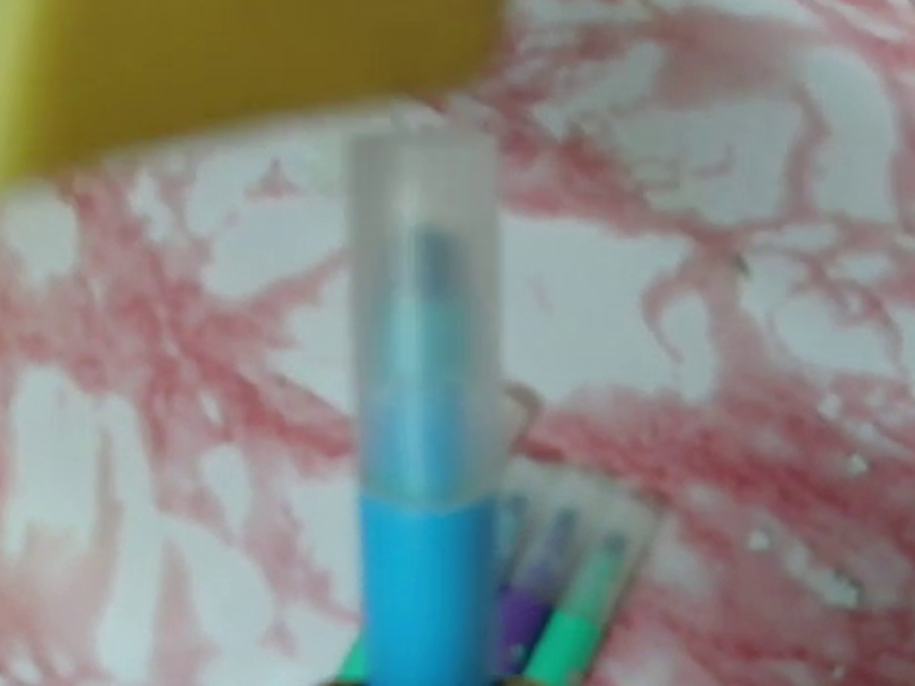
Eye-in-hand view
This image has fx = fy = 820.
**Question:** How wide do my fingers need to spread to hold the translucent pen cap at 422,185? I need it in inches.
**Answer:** Maybe 0.5 inches.

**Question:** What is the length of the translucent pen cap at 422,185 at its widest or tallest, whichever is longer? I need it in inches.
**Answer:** About 1.4 inches.

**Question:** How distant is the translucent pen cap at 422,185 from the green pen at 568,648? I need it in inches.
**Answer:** Best guess: 6.4 inches.

